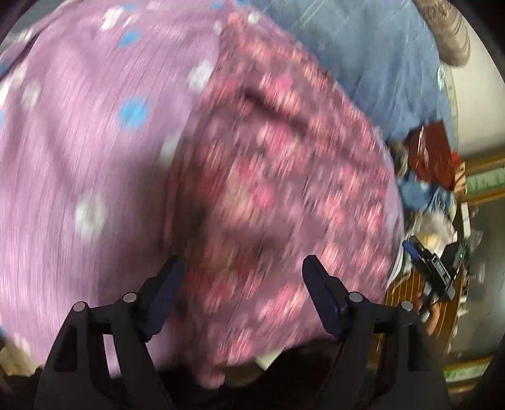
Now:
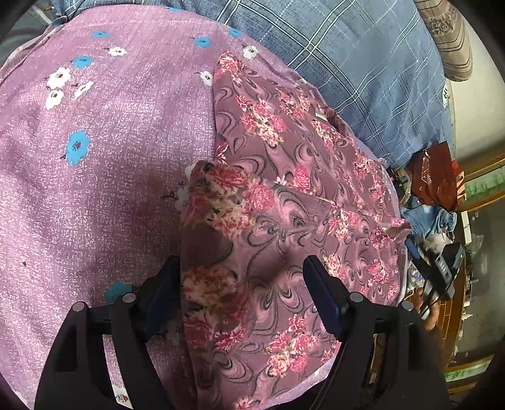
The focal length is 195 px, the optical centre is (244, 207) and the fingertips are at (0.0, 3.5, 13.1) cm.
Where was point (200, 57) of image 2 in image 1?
[214, 14]
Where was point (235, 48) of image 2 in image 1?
[241, 13]
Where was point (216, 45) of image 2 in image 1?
[227, 8]
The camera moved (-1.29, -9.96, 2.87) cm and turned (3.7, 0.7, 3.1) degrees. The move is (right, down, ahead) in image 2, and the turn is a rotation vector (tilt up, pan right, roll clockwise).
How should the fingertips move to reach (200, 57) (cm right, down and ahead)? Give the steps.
In image 1: (214, 14)
Lens distortion: too large to triangulate
Depth ≈ 15.2 cm
Right of the camera ≈ -4.5 cm
Down from the camera ≈ -15.3 cm
Offset = (right, down, depth) - fingertips = (-4.5, -15.3, 15.2) - (0.0, 3.5, 13.1) = (-4.5, -18.8, 2.1) cm
Is that point where the fingertips would close? no
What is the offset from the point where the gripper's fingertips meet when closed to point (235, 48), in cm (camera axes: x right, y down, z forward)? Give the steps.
In image 1: (241, 13)
Lens distortion: too large to triangulate
Depth ≈ 18.8 cm
Right of the camera ≈ -1.2 cm
Down from the camera ≈ -20.5 cm
Offset = (right, down, depth) - fingertips = (-1.2, -20.5, 18.8) - (0.0, 3.5, 13.1) = (-1.2, -24.0, 5.7) cm
Is that point where the fingertips would close? no
